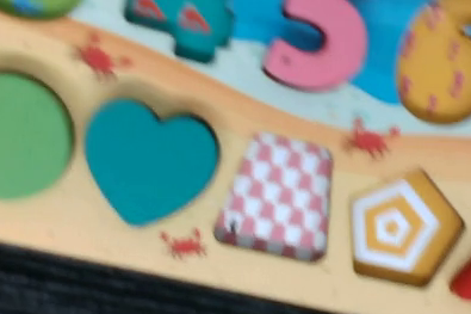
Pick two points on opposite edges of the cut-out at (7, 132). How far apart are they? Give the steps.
True size ~ 3.5 cm
Opposite edges: (7, 73), (7, 198)
Size in the image = 198 - 73 = 125 px
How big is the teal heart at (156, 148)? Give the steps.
True size ~ 3.4 cm
Opposite edges: (97, 184), (202, 121)
Size in the image = sqrt((202 - 97)**2 + (184 - 121)**2) = 122 px
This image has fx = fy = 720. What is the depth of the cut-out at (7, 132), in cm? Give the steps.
Distance = focal length * true size / size in the image = 720 * 3.5 / 125 = 20.2 cm
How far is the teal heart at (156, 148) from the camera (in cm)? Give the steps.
Distance = focal length * true size / size in the image = 720 * 3.4 / 122 = 20.1 cm
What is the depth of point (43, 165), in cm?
20.2
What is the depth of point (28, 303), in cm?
21.5
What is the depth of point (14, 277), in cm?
21.3
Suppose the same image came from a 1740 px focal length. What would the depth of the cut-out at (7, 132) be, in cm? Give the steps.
Distance = focal length * true size / size in the image = 1740 * 3.5 / 125 = 48.7 cm
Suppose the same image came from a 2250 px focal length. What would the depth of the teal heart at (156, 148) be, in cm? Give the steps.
Distance = focal length * true size / size in the image = 2250 * 3.4 / 122 = 62.7 cm
